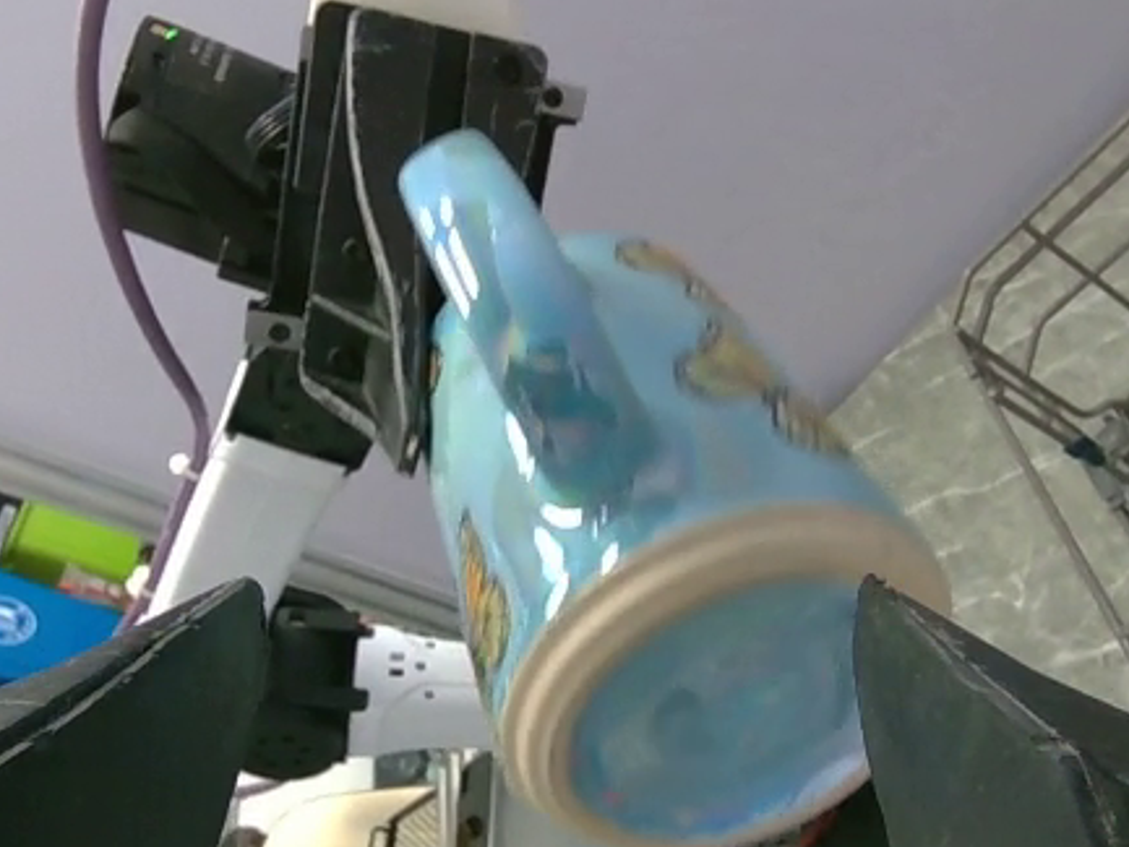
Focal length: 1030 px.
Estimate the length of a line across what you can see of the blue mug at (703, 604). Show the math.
Actual size ≈ 12.8 cm
Edge pixels: (618, 239), (759, 838)
Size in the image = √((759 − 618)² + (838 − 239)²) = 615 px
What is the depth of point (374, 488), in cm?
86.6
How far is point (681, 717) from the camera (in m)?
0.174
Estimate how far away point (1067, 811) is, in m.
0.079
